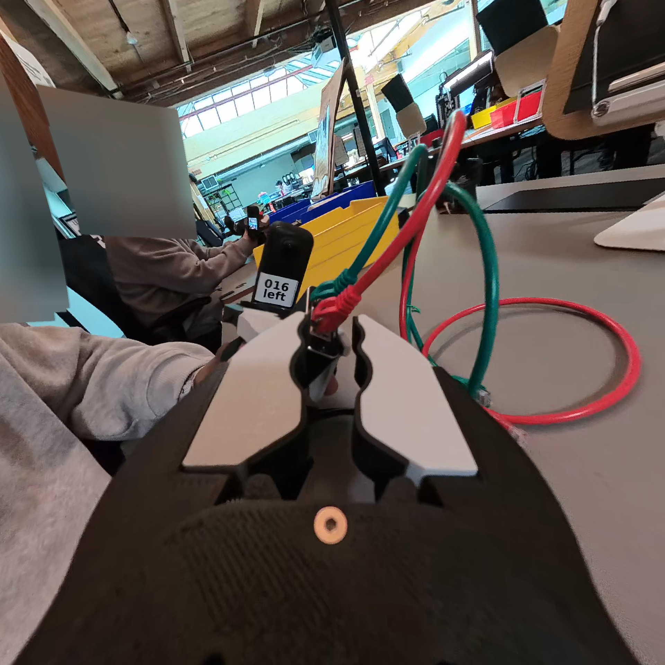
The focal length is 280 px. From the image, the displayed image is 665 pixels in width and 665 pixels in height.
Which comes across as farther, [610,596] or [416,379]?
[610,596]

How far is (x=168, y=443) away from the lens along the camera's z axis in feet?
0.224

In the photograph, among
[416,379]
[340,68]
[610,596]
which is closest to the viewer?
[416,379]

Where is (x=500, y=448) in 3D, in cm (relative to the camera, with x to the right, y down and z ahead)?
(4.2, 2.9, 6.9)

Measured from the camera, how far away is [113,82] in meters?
4.217

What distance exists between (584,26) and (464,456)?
0.433 m

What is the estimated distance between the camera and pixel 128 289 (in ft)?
3.536

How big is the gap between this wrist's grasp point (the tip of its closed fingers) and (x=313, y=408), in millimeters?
152

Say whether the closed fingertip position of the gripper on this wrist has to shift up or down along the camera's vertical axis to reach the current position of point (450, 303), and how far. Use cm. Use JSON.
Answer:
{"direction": "up", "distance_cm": 2.9}

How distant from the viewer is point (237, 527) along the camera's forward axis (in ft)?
0.163

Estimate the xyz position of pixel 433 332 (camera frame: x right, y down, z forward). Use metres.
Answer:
(0.107, 0.000, 0.296)

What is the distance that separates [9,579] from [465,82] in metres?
2.565

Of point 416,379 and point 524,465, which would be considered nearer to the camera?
point 524,465

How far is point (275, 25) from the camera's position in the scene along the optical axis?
4.913 metres

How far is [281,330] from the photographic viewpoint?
0.113 metres

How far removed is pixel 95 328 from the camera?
4.125 feet

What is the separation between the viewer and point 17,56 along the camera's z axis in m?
1.226

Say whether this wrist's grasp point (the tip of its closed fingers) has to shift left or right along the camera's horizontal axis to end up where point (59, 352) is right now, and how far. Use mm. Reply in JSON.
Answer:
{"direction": "left", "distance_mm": 326}

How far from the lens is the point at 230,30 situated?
4.704 meters

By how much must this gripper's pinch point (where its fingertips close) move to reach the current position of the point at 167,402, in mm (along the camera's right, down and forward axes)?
(-186, 87, 171)

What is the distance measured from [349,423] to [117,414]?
284 mm

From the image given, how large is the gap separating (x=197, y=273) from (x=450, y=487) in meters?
1.110

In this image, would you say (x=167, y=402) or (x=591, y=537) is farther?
(x=167, y=402)

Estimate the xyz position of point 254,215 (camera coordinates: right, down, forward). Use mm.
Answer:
(-338, -508, 1213)

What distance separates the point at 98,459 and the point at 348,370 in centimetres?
33.8

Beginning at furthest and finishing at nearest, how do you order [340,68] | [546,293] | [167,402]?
[340,68] > [167,402] > [546,293]

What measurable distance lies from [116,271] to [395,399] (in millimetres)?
1281
